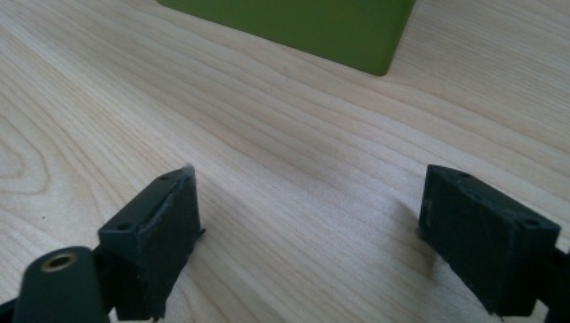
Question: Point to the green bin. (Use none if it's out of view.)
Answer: 296,26

